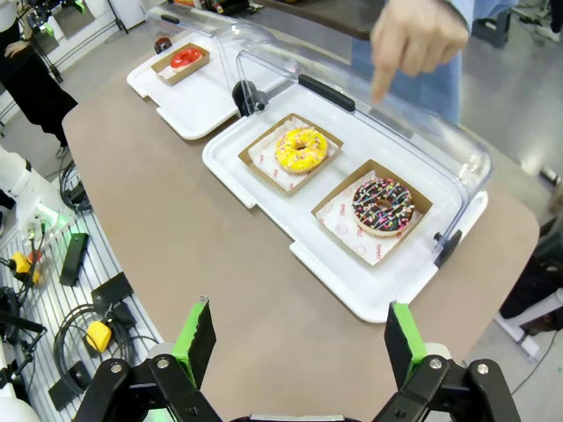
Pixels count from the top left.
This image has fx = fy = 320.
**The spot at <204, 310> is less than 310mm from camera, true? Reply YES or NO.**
YES

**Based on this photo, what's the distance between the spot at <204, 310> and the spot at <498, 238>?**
498mm

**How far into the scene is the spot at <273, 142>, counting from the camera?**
585mm

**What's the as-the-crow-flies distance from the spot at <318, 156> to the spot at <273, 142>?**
104mm

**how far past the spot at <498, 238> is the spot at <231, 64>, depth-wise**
129mm

